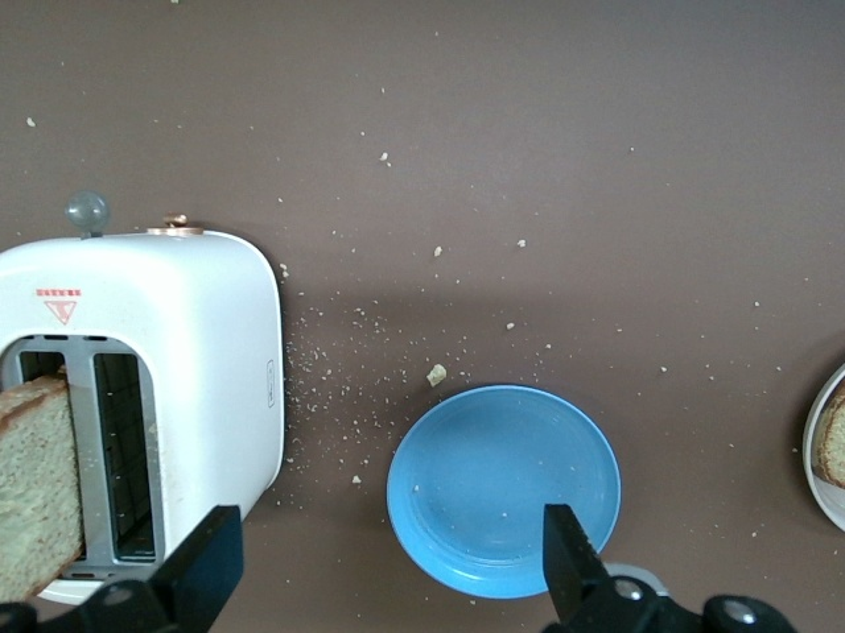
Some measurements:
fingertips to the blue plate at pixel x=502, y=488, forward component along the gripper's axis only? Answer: about 27.8 cm
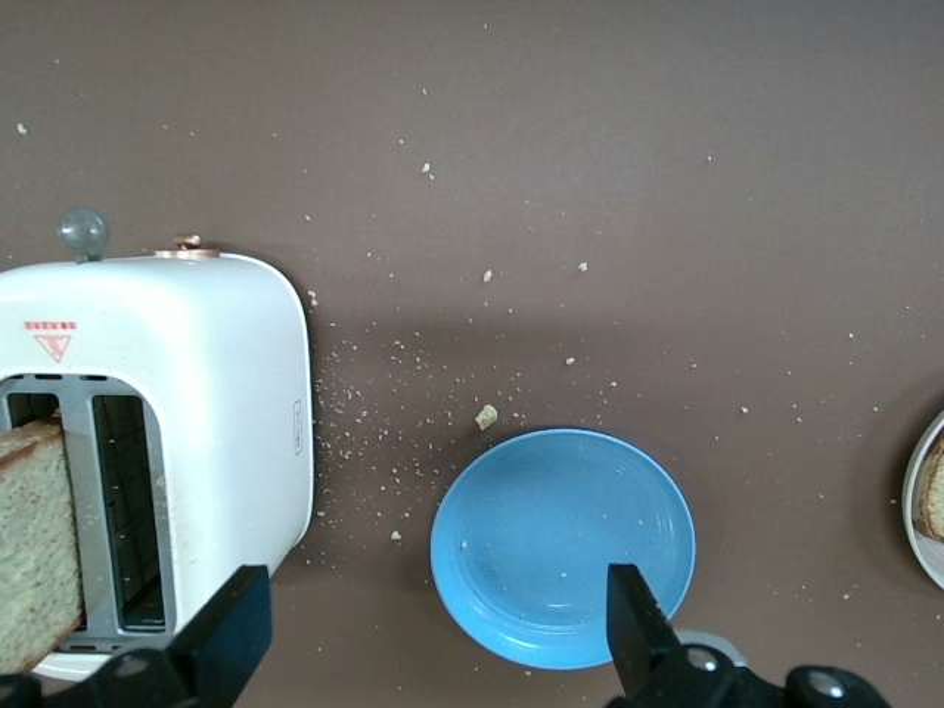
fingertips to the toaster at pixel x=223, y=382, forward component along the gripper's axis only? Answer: about 12.9 cm
